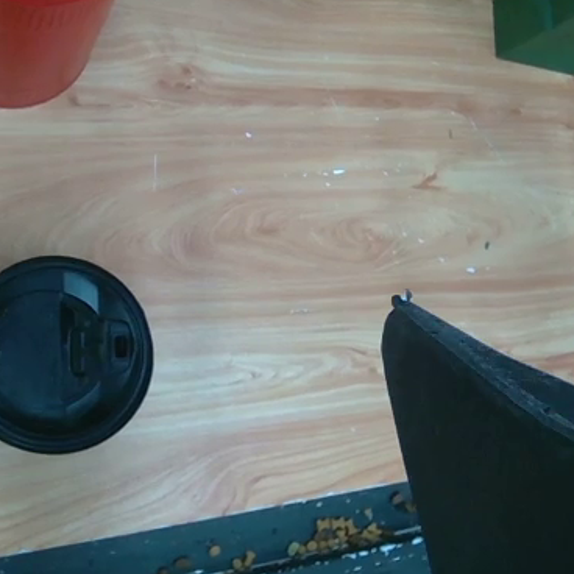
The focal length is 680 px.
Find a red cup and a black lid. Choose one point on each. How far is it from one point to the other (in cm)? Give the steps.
Red cup: pixel (5, 24), depth ≈ 29.5 cm
Black lid: pixel (74, 334), depth ≈ 31.8 cm
Difference across the image ≈ 14.2 cm
Depth difference = 31.8 - 29.5 = 2.3 cm
Total distance = √(difference across the image² + depth difference²) = √(14.2² + 2.3²) = 14.4 cm
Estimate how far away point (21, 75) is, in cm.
35.4
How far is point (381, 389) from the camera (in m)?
0.45
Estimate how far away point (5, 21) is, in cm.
29.2
